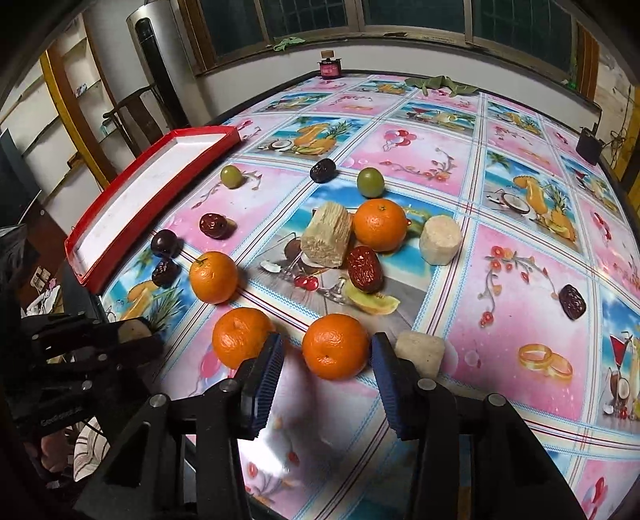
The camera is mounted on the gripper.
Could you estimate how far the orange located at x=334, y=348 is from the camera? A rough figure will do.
roughly 11 cm
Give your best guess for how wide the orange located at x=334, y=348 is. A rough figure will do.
roughly 3 cm
